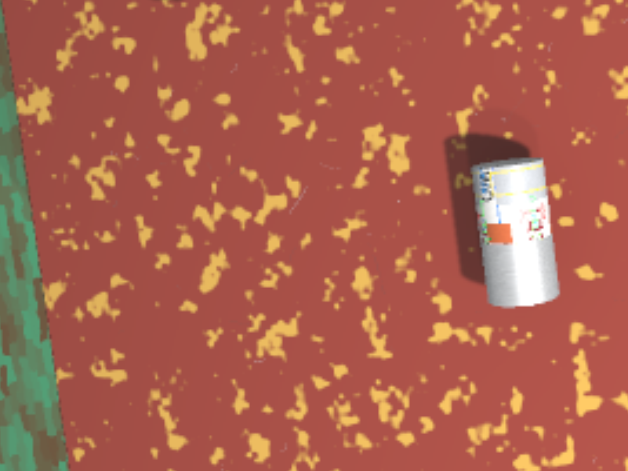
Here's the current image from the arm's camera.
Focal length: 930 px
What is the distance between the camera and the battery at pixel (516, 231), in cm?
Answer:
31.7 cm
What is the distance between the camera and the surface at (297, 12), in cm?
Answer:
36.1 cm
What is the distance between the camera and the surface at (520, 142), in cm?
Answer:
33.7 cm
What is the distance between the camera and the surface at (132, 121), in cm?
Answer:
39.7 cm
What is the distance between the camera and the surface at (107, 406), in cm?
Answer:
42.5 cm
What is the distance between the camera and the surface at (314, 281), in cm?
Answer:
37.8 cm
